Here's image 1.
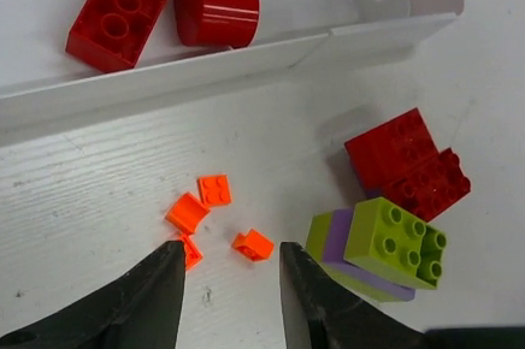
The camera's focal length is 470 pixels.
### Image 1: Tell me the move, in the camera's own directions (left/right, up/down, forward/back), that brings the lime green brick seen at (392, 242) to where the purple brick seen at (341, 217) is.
0.020 meters to the left; 0.011 meters up; 0.027 meters forward

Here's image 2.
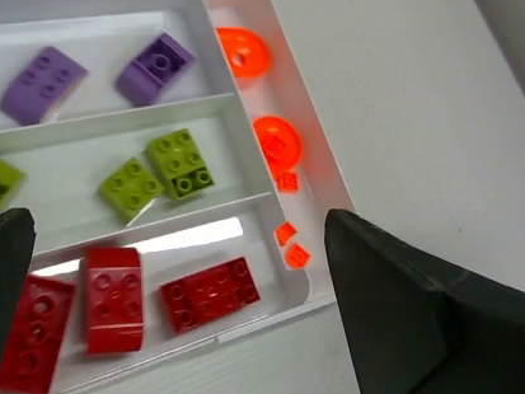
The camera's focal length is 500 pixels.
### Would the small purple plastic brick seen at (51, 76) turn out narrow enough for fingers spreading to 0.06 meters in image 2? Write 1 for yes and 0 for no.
1

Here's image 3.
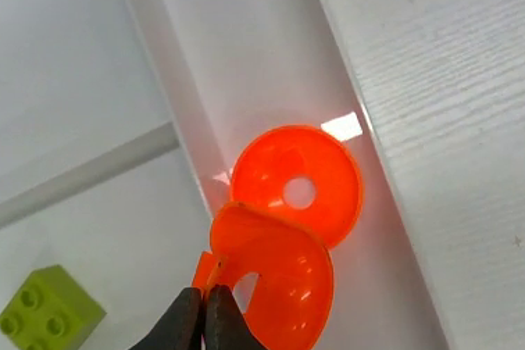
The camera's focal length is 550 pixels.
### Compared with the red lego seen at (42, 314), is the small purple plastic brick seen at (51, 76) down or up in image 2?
up

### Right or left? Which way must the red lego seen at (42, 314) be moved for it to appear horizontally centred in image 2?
right

